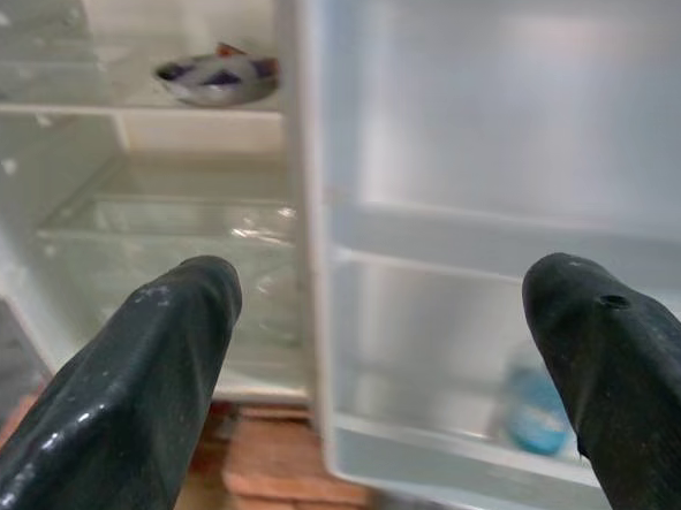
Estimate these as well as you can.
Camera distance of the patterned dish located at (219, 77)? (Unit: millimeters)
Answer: 531 mm
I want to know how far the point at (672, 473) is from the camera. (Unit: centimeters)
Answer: 5.9 cm
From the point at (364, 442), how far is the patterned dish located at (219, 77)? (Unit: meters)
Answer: 0.448 m
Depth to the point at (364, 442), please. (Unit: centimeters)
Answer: 54.1 cm
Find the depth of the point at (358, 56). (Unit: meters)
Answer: 0.323 m
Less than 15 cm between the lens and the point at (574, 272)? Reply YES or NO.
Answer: YES
